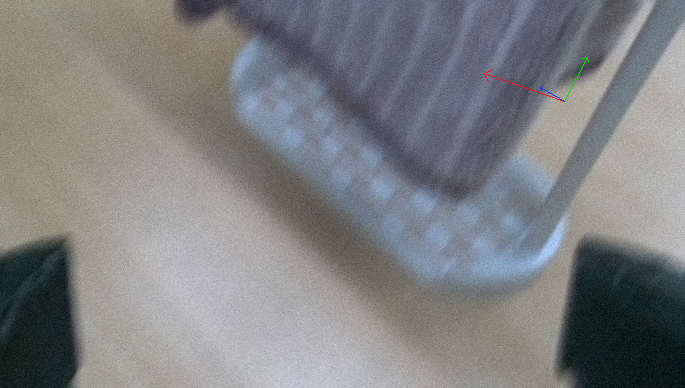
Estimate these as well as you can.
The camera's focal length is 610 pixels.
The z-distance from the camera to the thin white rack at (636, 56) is 16.1 cm.
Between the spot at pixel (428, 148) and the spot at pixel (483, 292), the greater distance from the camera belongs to the spot at pixel (483, 292).
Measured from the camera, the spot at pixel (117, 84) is 29.6 cm away.
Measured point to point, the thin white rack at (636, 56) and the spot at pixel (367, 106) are 7.6 cm apart.
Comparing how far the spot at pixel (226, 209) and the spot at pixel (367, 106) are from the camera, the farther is the spot at pixel (226, 209).
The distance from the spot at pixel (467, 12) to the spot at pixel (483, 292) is 10.8 cm.
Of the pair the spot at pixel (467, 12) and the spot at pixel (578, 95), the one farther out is the spot at pixel (578, 95).
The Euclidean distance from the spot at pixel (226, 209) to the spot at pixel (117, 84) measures 9.9 cm.
